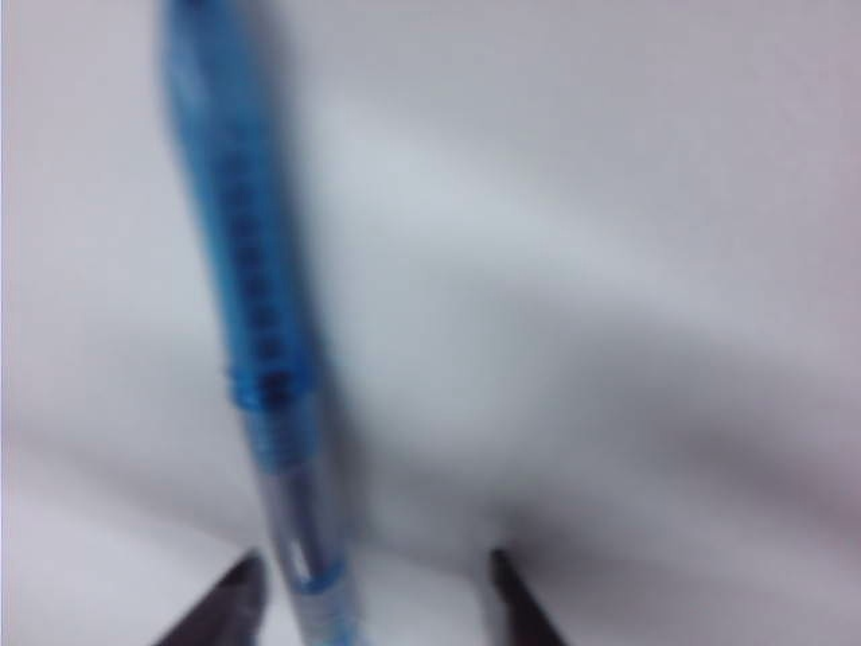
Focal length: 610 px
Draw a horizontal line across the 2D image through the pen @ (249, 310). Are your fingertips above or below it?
below

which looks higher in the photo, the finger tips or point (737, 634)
the finger tips

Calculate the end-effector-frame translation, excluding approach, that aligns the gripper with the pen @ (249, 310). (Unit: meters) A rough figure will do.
0.02 m left, 0.04 m up

